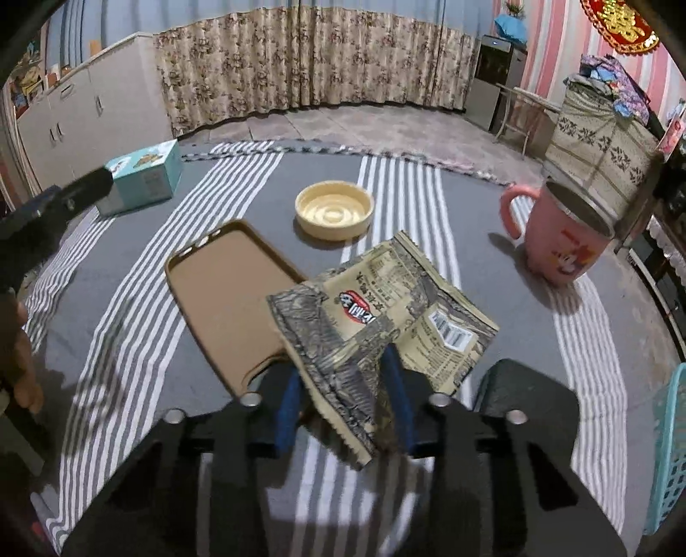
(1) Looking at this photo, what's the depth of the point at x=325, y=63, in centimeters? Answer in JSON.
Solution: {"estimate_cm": 158.4}
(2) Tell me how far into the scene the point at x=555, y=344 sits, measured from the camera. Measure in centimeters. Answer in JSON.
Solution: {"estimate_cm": 14.8}
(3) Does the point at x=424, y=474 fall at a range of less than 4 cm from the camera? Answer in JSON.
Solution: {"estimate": false}
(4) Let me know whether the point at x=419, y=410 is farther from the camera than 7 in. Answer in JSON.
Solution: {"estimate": false}
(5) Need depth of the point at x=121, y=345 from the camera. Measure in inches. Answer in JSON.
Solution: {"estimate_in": 5.1}
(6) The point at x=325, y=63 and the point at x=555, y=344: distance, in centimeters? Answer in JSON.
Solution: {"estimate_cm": 232.0}
